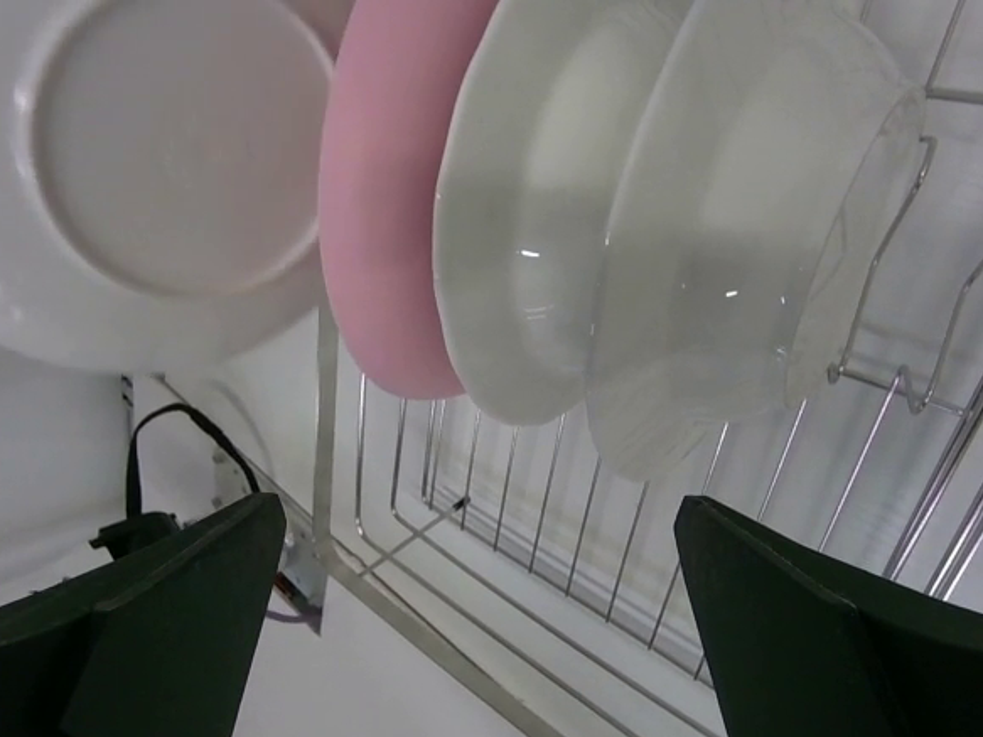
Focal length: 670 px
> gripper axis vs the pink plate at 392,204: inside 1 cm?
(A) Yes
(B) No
B
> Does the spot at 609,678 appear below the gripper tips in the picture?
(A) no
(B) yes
B
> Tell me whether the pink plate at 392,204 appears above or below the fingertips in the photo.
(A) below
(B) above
B
